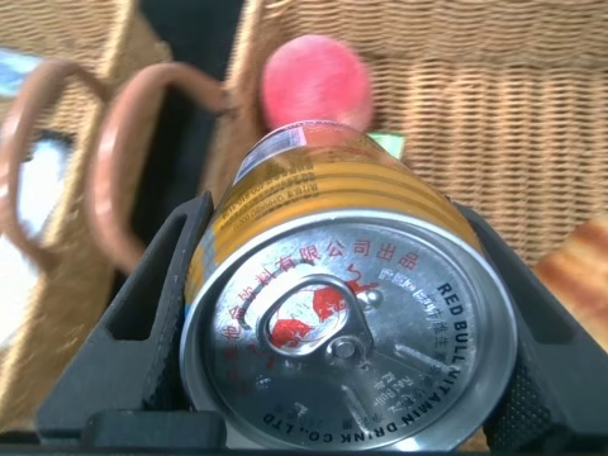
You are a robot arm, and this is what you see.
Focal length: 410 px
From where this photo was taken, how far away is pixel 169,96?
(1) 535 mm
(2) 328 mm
2
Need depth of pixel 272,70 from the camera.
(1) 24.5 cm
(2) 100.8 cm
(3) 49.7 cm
1
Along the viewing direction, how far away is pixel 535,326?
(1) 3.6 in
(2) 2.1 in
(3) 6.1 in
1
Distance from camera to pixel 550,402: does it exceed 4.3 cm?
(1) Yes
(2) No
1
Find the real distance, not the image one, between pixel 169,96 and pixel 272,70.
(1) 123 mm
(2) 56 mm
1
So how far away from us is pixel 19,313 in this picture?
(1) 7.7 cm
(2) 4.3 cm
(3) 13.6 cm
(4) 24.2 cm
4
